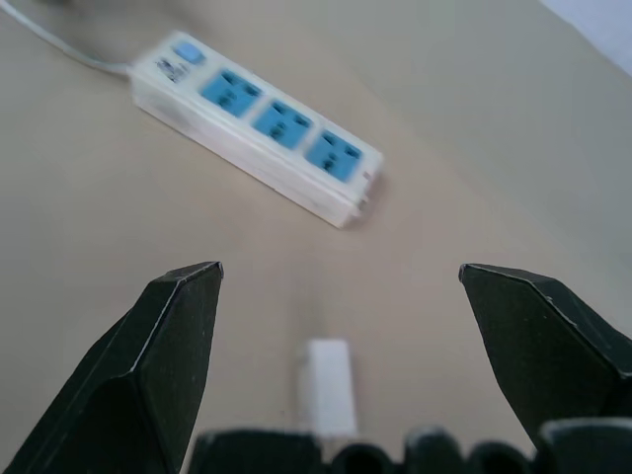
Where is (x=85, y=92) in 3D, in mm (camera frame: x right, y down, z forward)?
(-159, -101, 271)

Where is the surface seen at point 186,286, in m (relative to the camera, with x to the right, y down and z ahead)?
(-0.025, 0.010, 0.077)

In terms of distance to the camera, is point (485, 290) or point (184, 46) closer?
point (485, 290)

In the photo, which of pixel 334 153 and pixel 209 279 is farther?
pixel 334 153

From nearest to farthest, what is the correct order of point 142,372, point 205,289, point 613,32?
point 142,372 → point 205,289 → point 613,32

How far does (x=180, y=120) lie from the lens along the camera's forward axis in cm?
27.0

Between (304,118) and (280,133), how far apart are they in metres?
0.03

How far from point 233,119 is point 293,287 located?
4.66 inches

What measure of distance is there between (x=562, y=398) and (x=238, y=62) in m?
0.34

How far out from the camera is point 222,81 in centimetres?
27.1

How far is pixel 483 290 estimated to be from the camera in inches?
3.67

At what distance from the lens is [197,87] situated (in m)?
0.26

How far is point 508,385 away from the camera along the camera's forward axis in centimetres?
8.1

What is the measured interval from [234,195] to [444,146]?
219 mm

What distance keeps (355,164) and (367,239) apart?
0.191ft

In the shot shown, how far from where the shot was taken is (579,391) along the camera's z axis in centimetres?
6.3

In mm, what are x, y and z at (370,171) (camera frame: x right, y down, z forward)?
(42, -47, 280)

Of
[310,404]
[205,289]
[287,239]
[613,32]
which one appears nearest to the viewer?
[205,289]

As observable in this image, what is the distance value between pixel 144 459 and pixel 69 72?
297 millimetres

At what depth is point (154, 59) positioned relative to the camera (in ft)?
0.85

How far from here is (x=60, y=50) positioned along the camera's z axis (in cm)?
27.7

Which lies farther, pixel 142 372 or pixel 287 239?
pixel 287 239

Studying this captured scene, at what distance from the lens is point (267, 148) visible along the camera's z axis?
0.853 ft
